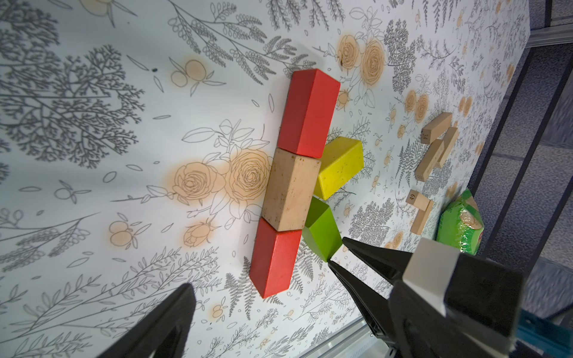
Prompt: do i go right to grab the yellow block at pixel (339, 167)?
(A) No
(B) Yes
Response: (B) Yes

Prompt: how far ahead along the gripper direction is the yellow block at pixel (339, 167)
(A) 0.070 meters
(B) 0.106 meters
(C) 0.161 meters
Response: (B) 0.106 meters

